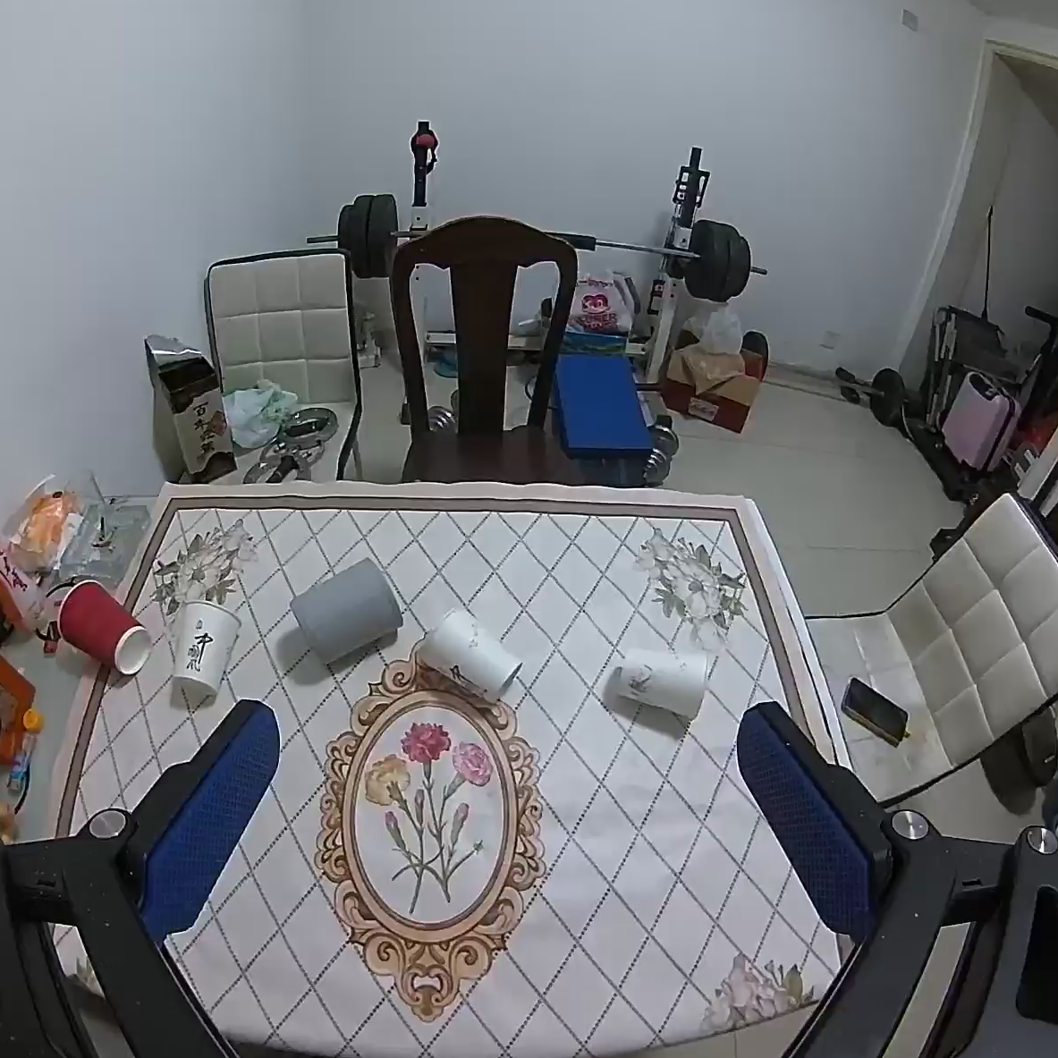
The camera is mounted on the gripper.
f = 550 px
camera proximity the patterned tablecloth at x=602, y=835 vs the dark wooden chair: The patterned tablecloth.
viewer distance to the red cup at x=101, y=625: 0.504 meters.
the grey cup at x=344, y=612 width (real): 0.107 meters.
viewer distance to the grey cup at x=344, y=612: 0.542 meters.
